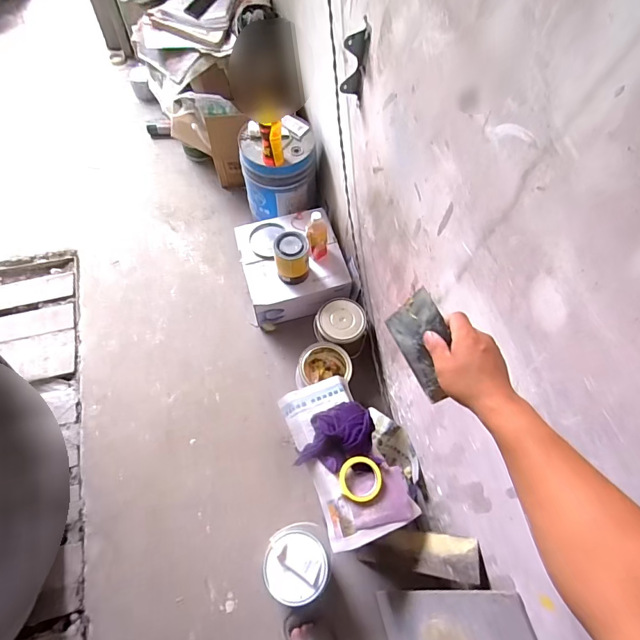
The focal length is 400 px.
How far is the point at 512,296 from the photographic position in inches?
22.51

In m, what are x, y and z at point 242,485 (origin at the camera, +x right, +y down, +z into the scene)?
(-0.226, 0.483, 1.159)

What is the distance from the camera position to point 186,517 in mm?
1105

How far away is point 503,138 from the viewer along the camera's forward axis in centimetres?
52.9

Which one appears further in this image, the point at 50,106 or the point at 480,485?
the point at 50,106

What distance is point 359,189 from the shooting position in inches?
44.42

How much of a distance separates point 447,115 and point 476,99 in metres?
0.079

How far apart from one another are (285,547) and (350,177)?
0.985 m

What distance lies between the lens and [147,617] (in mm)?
988

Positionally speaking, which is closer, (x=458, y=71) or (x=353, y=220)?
(x=458, y=71)

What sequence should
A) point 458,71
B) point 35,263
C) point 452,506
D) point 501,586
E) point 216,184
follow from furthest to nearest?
point 216,184, point 35,263, point 452,506, point 501,586, point 458,71

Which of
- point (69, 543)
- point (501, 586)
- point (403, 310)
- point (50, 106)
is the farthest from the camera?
point (50, 106)

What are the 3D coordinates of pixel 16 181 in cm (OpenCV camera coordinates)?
(-131.6, -60.2, 172.7)

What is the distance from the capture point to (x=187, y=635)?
985 millimetres

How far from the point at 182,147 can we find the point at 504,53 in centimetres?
157.9

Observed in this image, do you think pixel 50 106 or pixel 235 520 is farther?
pixel 50 106

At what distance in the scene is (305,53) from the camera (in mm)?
1357

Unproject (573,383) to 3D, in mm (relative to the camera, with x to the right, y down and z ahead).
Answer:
(314, 79, 494)

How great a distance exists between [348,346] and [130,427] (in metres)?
0.705

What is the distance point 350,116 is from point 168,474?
1.118 meters

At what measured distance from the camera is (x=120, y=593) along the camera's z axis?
3.302ft

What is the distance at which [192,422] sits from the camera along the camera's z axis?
4.065ft

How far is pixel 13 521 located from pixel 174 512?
0.365 m
